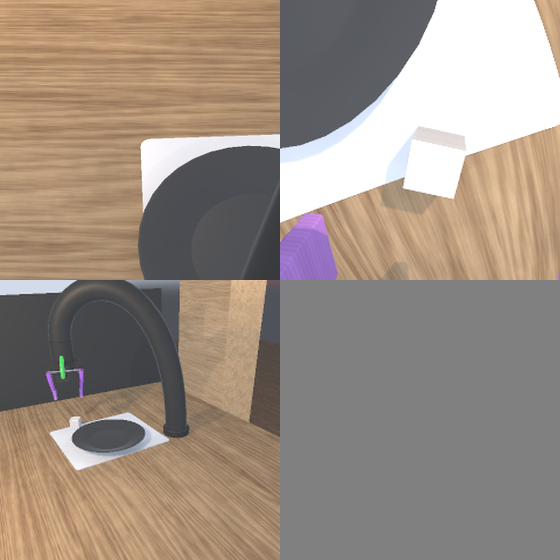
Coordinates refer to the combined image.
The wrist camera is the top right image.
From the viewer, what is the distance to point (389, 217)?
0.717 feet

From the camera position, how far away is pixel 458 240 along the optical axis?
218mm

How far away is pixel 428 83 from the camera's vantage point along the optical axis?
0.182 metres

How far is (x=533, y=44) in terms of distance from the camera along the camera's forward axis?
0.166 m

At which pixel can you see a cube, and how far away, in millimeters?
[434, 162], 163 millimeters

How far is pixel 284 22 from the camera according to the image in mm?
174

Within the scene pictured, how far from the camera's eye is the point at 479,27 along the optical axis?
167 mm

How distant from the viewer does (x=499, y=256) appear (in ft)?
0.719

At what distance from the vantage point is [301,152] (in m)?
0.207
